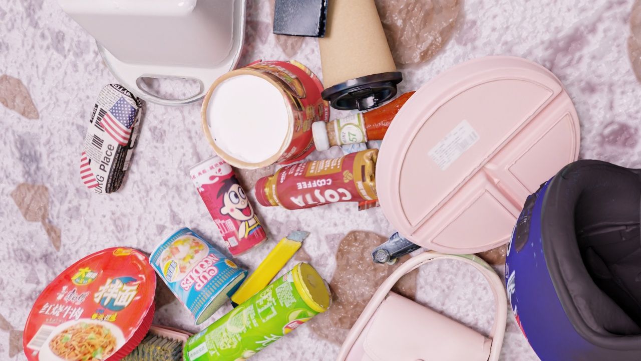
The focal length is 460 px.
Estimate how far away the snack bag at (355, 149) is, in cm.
57.0
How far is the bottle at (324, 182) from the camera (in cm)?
55.7
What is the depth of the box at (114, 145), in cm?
64.6
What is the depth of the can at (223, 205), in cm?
61.3
